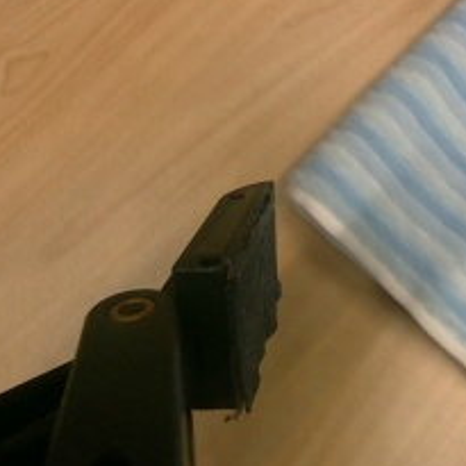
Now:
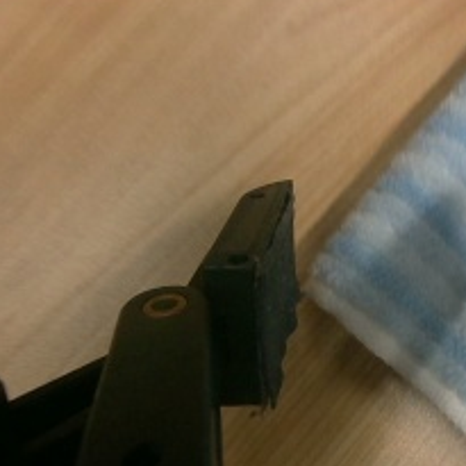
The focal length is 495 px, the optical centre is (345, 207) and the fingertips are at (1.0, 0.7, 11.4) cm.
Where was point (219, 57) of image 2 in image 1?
[234, 44]
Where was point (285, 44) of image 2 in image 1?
[281, 36]
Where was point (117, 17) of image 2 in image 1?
[165, 14]
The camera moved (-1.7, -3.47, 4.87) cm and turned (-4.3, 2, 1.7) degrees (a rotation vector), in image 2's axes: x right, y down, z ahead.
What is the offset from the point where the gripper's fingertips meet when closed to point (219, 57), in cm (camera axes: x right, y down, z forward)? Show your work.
Match in image 1: (234, 44)
Lens distortion: small
With the camera's turn undone = (234, 44) rotated by (4.3, -2, -1.7) degrees = (207, 4)
Disparity in y = 4 - 57 = -53 px
Pixels from centre = 4 - 207 = -203 px
Depth = (focal length × move down - pixels from centre × move ahead) / disparity = (495 × (-3.47) - (-203) × 4.87) / (-53) = (-1717.65 - (-988.61)) / (-53) = -729.04 / (-53) = 13.8 cm
Right of the camera = (x - centre x) × depth / focal length = (219 - 345) × 13.8 / 495 = -3.5 cm
Down from the camera = (y - centre y) × depth / focal length = (57 - 207) × 13.8 / 495 = -4.2 cm
From the fingertips = (right, down, depth) - fingertips = (-3.5, -4.2, 13.8) - (1.0, 0.7, 11.4) = (-4.5, -4.9, 2.4) cm
Between the fingers? no
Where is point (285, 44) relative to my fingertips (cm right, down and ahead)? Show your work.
Match in image 1: (281, 36)
Lens distortion: small
With the camera's turn undone = (281, 36) rotated by (4.3, -2, -1.7) degrees = (255, -6)
Disparity in y = -6 - 44 = -50 px
Pixels from centre = -6 - 207 = -213 px
Depth = (focal length × move down - pixels from centre × move ahead) / disparity = (495 × (-3.47) - (-213) × 4.87) / (-50) = (-1717.65 - (-1037.31)) / (-50) = -680.34 / (-50) = 13.6 cm
Right of the camera = (x - centre x) × depth / focal length = (285 - 345) × 13.6 / 495 = -1.6 cm
Down from the camera = (y - centre y) × depth / focal length = (44 - 207) × 13.6 / 495 = -4.5 cm
From the fingertips = (right, down, depth) - fingertips = (-1.6, -4.5, 13.6) - (1.0, 0.7, 11.4) = (-2.6, -5.2, 2.2) cm
Between the fingers? no
